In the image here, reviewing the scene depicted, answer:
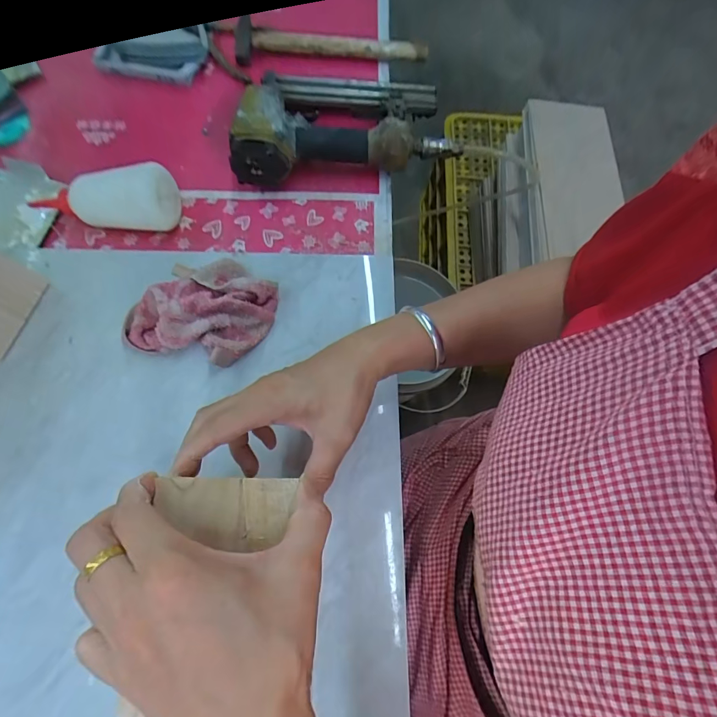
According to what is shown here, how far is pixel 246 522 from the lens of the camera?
241 mm

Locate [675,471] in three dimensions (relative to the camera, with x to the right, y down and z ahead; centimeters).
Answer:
(12.5, 4.5, 16.1)

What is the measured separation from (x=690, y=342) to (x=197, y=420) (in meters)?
0.286

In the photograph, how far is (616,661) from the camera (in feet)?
0.518

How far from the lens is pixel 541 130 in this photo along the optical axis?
2.080ft

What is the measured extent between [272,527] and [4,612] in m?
0.275

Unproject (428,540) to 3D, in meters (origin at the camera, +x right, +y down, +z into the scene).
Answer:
(0.063, 0.165, 0.371)

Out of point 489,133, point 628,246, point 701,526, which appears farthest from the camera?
point 489,133

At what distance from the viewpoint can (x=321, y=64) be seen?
521 millimetres

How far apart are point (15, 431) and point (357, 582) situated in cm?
33.5

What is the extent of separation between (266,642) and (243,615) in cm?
1.5

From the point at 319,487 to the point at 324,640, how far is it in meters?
0.147

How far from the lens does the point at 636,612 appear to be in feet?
0.531

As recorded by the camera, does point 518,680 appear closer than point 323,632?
Yes

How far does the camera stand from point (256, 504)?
24.4 cm

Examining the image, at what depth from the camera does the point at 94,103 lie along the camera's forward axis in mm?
515

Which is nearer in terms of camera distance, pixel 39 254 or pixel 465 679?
pixel 465 679

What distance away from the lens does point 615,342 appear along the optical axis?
203 mm

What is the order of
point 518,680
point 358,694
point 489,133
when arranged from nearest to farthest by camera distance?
point 518,680 → point 358,694 → point 489,133

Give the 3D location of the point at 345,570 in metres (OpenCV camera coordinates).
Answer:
(-0.011, 0.183, 0.352)

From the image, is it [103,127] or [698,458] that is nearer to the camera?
[698,458]

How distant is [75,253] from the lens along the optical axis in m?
0.431

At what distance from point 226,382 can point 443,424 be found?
254 mm
